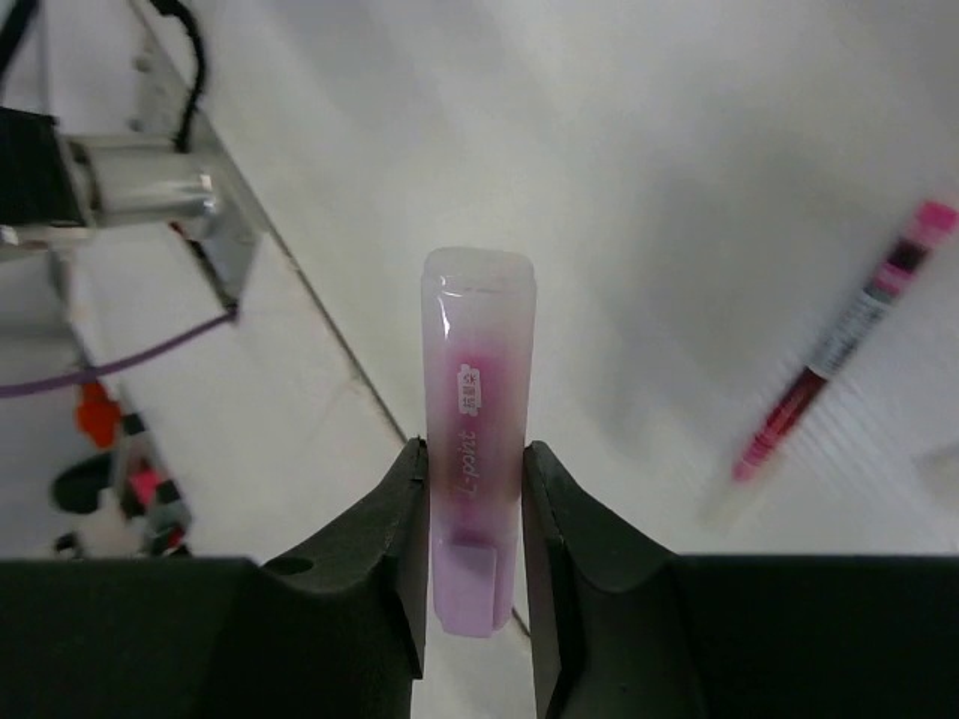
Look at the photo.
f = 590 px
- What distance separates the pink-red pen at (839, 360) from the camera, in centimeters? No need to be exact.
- 19 centimeters
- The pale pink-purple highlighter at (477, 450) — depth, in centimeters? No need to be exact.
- 14 centimeters
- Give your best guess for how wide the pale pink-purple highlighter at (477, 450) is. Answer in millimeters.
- 22 millimeters
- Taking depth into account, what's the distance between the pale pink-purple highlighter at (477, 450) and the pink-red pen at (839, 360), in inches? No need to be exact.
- 5 inches
